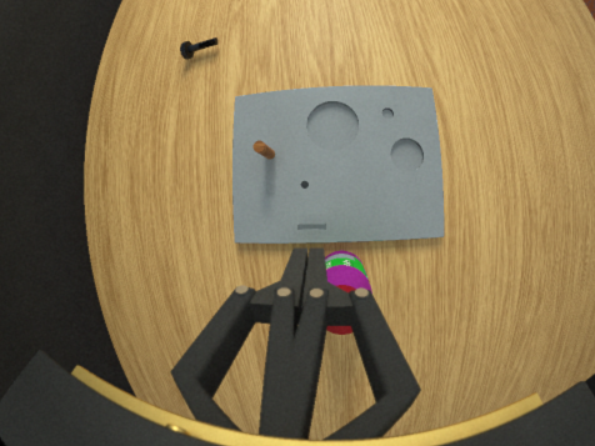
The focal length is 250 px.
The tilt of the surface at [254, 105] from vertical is 90°.
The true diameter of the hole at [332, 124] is 2.0 inches.
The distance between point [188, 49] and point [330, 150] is 8.6 inches.
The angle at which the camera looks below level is 79°.
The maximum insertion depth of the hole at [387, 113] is 0.2 inches.
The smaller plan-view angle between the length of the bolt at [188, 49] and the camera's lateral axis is 4°.
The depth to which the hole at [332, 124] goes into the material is 0.2 inches.
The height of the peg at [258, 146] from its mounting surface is 1.4 inches.
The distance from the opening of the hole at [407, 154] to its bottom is 0.2 inches.
